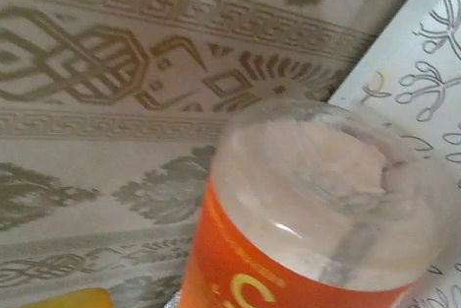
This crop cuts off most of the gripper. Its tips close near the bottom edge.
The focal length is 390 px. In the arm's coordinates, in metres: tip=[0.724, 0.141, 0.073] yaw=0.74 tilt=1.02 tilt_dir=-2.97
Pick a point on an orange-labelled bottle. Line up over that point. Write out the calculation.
Orange-labelled bottle: at (301, 260)
Going straight down, the gripper lands at: (289, 306)
Offset right in the picture ≈ 0.020 m
Offset up in the picture ≈ 0.016 m
Picture right, in the arm's axes = (cos(yaw), sin(yaw)) = (cos(0.74), sin(0.74)) = (0.738, 0.674)
Picture up, in the arm's axes = (-sin(yaw), cos(yaw)) = (-0.674, 0.738)
Move = offset right × picture right + offset up × picture up = 0.020 × (0.738, 0.674) + 0.016 × (-0.674, 0.738) = (0.004, 0.025) m
Goal = tip + move = (0.724, 0.141) + (0.004, 0.025) = (0.728, 0.166) m
Length of the move = √(0.004² + 0.025²) = 0.025 m
Lined up to begin with (within 0.02 m)? 0.025 ≥ 0.02, so no
